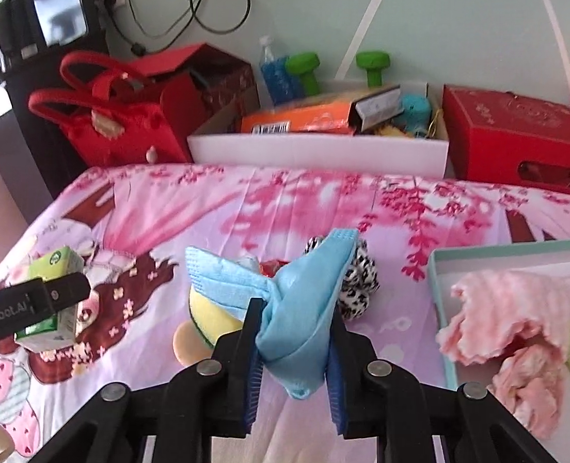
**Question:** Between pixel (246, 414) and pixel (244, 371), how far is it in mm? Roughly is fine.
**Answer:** I'd say 14 mm.

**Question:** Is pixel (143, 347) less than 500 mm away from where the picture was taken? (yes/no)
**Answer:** Yes

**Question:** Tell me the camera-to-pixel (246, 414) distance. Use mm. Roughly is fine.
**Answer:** 69 mm from the camera.

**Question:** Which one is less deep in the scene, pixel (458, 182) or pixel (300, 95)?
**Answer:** I'd say pixel (458, 182).

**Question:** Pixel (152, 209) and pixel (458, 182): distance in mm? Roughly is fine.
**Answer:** I get 411 mm.

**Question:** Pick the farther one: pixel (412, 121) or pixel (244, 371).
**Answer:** Pixel (412, 121) sits farther back.

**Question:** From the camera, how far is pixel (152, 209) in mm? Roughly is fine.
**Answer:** Somewhere near 409 mm.

